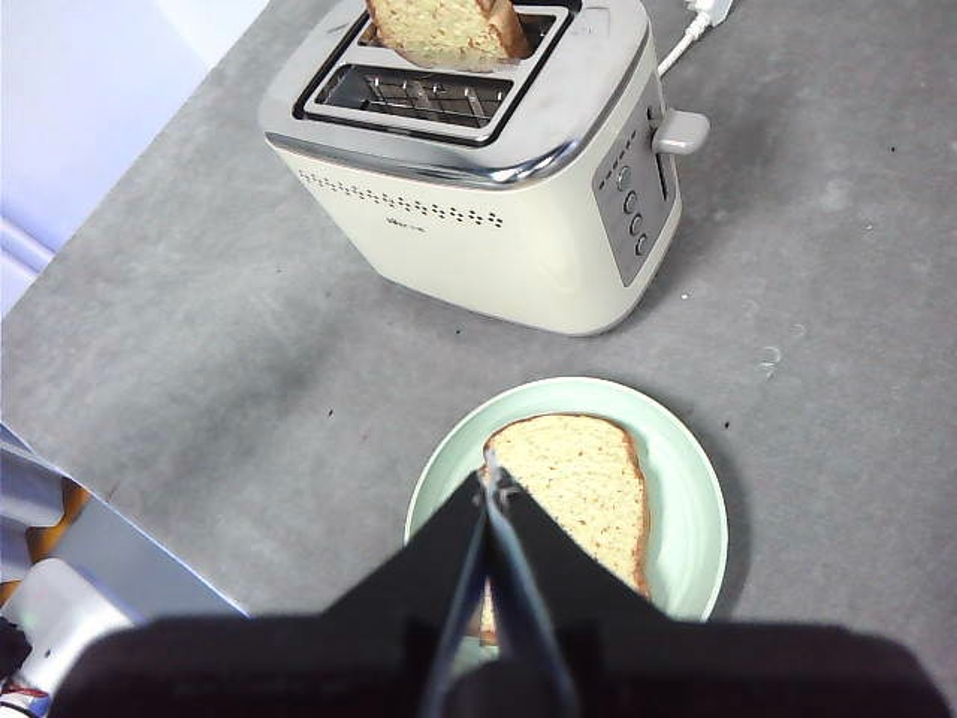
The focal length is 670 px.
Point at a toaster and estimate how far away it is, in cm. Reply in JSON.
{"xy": [506, 190], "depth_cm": 35.8}
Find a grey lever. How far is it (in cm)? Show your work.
Position in the image: (682, 130)
Edges: (656, 129), (705, 136)
Apparent size = √((705 - 656)² + (136 - 129)²) = 49 px
True size ≈ 2.8 cm
Distance = focal length · true size / apparent size = 670 · 2.8 / 49 = 38.3 cm
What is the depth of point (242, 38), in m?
0.927
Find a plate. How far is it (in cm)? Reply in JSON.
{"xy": [685, 560], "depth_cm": 39.4}
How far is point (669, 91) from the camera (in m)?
0.593
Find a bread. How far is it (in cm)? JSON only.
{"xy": [440, 33], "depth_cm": 42.7}
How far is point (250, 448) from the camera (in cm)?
56.2
